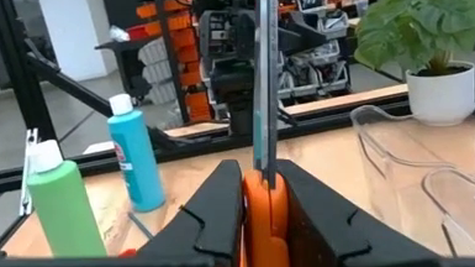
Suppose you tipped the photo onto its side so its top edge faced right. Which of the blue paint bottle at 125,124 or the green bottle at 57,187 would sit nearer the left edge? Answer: The green bottle
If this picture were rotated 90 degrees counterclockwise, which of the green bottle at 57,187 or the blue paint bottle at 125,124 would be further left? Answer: The blue paint bottle
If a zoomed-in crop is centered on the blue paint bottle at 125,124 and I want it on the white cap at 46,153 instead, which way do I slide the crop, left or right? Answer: Left
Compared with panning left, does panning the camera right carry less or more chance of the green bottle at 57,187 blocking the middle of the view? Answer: Less
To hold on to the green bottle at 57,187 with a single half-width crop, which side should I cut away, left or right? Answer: Right
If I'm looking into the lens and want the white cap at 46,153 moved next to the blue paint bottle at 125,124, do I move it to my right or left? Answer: Left
